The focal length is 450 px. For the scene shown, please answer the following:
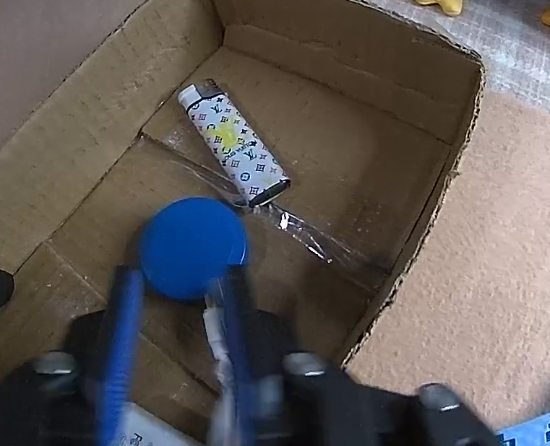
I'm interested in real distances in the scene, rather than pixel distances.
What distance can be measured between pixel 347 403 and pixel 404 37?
0.167 meters

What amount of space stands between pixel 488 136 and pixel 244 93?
141 millimetres

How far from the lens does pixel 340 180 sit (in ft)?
0.708

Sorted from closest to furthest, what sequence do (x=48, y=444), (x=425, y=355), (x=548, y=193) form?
1. (x=48, y=444)
2. (x=425, y=355)
3. (x=548, y=193)

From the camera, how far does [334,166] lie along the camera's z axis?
0.720 feet

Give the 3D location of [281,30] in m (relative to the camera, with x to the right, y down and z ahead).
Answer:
(0.007, -0.106, 0.233)

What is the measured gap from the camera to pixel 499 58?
0.248 meters

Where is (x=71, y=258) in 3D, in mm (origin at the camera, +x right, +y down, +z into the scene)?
(-105, 20, 215)

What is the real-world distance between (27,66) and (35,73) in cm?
1.5

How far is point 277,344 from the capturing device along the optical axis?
0.294 ft

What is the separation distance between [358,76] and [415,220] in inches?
3.19

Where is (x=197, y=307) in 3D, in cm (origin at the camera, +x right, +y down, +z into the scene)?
(-3.4, 3.9, 19.9)

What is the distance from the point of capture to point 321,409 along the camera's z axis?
6.9 cm

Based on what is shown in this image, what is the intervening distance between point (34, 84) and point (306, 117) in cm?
20.1

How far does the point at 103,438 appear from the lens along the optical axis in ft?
0.211

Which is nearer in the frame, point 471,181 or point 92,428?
point 92,428

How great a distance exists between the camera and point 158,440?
5.94 inches

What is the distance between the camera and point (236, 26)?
9.86 inches

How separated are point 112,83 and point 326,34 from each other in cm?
11.5

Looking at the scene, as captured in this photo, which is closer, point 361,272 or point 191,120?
point 361,272

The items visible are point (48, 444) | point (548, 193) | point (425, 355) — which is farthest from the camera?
point (548, 193)

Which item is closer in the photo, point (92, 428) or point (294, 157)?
point (92, 428)

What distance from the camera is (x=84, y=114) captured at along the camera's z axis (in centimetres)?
20.5
